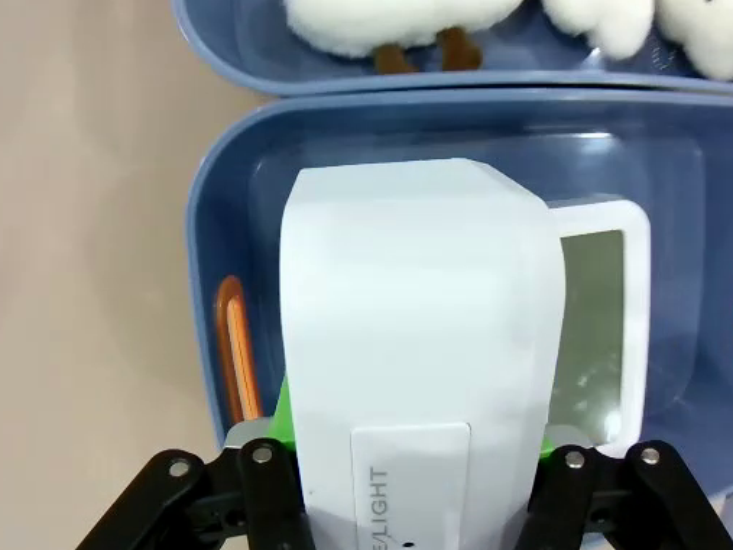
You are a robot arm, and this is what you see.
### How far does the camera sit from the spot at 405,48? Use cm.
Roughly 21.7 cm from the viewpoint.

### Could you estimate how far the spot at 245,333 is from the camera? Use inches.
Roughly 7.8 in from the viewpoint.

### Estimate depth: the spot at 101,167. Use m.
0.238 m, roughly.

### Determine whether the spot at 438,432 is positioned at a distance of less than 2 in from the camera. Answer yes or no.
No

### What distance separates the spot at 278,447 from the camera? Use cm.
Close to 11.3 cm.

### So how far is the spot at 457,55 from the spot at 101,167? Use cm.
It comes to 17.9 cm.

